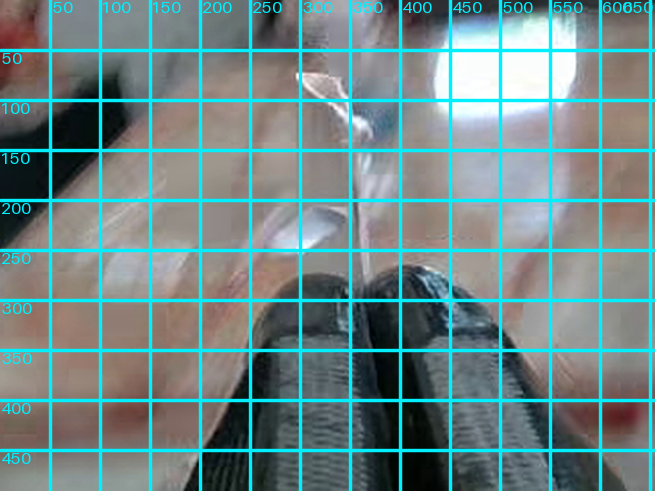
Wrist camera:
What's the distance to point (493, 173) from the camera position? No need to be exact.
About 0.58 m.
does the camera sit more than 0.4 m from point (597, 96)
Yes.
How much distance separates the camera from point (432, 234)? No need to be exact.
About 0.49 m.
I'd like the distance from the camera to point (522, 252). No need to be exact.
About 0.45 m.
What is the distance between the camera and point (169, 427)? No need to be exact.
About 0.36 m.
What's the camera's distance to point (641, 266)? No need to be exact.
About 0.42 m.
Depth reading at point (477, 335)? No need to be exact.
About 0.07 m.
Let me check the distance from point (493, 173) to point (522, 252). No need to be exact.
About 0.14 m.
